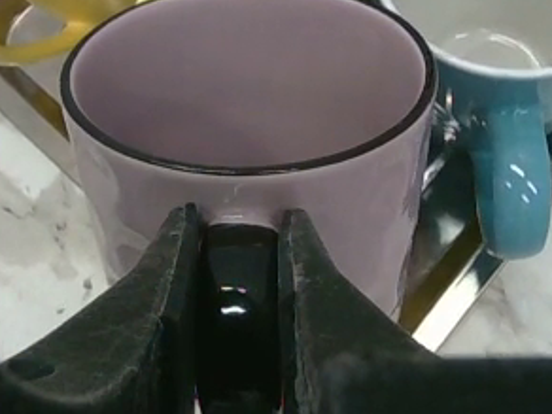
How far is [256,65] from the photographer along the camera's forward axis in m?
0.20

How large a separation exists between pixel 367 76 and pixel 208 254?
8.6cm

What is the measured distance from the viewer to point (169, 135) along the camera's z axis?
204 mm

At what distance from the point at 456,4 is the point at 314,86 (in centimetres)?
7.4

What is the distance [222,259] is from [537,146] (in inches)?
4.20

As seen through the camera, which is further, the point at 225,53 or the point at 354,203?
the point at 225,53

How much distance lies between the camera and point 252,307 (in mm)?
126

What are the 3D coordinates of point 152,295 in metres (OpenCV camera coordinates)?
(-0.016, 0.012, 0.100)

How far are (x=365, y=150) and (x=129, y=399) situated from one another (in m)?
0.10

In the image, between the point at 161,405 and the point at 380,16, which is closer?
the point at 161,405

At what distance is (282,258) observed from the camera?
119 mm

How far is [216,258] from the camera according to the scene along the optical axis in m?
0.13

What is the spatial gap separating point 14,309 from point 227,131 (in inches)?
5.66

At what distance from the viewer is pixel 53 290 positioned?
0.30m

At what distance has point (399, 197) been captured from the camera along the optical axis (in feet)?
0.55

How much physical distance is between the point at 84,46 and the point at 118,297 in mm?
97

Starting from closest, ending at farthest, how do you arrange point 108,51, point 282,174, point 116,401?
point 116,401 → point 282,174 → point 108,51

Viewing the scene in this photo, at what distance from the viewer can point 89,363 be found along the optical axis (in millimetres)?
78

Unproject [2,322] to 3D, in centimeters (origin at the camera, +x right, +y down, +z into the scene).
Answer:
(-11.0, 4.6, 30.4)

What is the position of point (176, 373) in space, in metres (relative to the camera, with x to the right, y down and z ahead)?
(-0.011, 0.019, 0.088)

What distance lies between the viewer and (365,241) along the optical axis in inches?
6.65

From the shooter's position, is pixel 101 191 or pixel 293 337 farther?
pixel 101 191

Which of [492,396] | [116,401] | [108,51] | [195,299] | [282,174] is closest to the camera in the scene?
[492,396]
